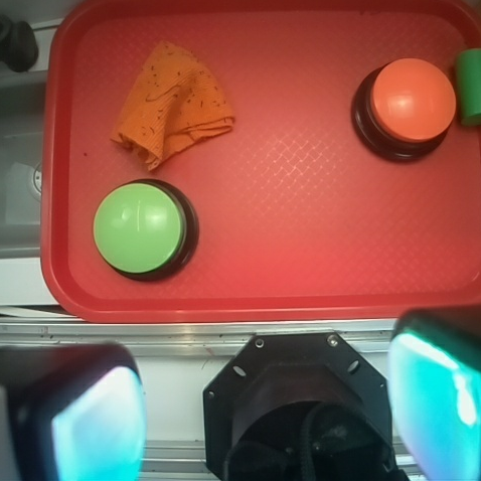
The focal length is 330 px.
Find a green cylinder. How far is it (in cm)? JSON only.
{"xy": [475, 85], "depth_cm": 28.1}
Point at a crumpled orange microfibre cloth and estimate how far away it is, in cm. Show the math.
Location: (171, 104)
Opposite edges: (138, 154), (209, 69)
Size in the image = sqrt((209 - 138)^2 + (154 - 69)^2) = 111 px
Physical size ≈ 9.9 cm
Distance = focal length * physical size / size in the image = 330 * 9.9 / 111 = 29.4 cm
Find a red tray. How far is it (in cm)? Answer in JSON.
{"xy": [295, 270], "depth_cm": 29.7}
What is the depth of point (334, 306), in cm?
28.7
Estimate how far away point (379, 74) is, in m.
0.271
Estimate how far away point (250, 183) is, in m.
0.300
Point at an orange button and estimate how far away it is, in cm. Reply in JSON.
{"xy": [410, 104], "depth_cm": 26.8}
